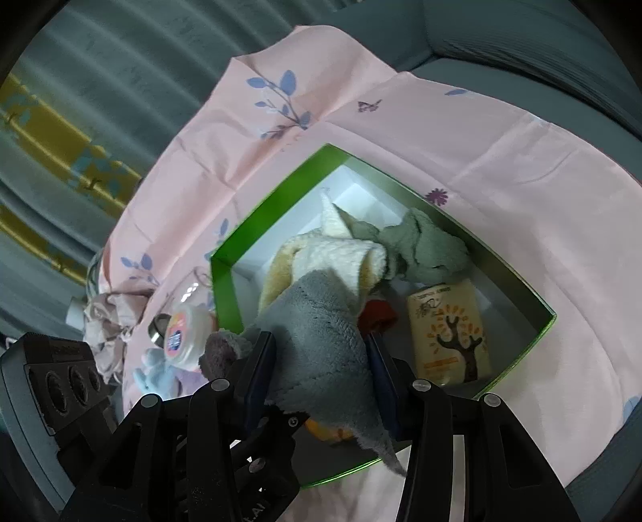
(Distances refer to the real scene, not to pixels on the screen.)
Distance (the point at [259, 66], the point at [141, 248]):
0.543 metres
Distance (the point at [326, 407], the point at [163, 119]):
1.067 metres
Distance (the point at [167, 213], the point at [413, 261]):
0.586 metres
